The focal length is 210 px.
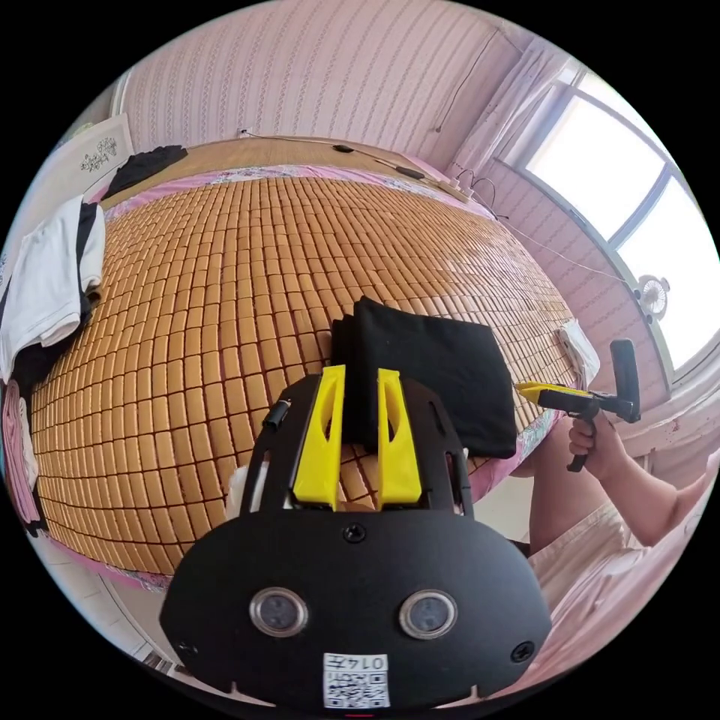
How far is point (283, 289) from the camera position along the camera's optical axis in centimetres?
30.2

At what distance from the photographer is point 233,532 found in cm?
4.2

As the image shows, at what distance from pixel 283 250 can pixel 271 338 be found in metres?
0.199

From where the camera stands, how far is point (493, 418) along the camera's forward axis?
28.2 centimetres

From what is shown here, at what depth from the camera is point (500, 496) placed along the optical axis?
34.40 inches

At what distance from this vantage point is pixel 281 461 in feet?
0.226

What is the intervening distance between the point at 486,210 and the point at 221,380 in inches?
59.23

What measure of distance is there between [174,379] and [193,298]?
0.133 metres

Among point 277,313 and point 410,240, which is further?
point 410,240

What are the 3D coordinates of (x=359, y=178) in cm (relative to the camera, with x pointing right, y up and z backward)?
(-0.8, 72.6, -61.6)

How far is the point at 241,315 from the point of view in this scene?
0.859 ft

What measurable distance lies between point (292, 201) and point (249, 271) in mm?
290

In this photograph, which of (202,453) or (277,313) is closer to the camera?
(202,453)

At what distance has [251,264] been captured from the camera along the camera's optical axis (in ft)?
1.007

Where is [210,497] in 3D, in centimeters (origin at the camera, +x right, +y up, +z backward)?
(-16.0, -13.8, -16.4)

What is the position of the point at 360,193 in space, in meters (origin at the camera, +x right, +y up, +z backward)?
(-0.004, 0.548, -0.534)

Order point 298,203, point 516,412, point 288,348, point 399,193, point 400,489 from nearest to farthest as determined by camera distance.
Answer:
point 400,489 < point 288,348 < point 516,412 < point 298,203 < point 399,193

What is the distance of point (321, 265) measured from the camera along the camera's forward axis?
0.351 meters

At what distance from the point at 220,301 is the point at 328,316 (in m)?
0.167

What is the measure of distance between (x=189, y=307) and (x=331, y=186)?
1.874 feet

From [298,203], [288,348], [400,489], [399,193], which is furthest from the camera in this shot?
[399,193]

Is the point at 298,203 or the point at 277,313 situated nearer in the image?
the point at 277,313

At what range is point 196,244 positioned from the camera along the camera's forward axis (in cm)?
29.3
